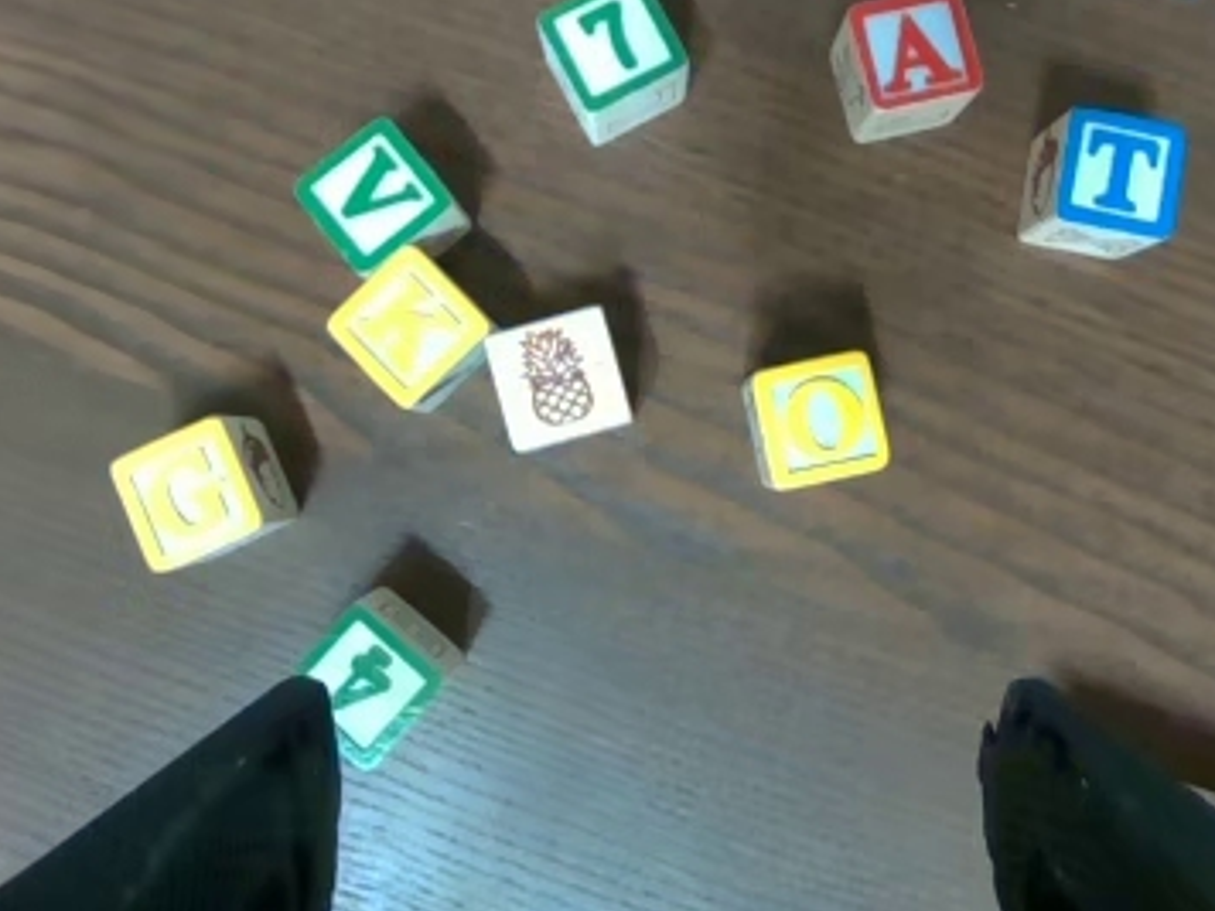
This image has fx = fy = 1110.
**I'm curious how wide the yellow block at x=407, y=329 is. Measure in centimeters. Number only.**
3.1

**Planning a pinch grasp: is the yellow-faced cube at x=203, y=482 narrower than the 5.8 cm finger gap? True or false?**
true

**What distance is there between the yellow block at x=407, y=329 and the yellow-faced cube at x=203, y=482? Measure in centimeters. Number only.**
6.2

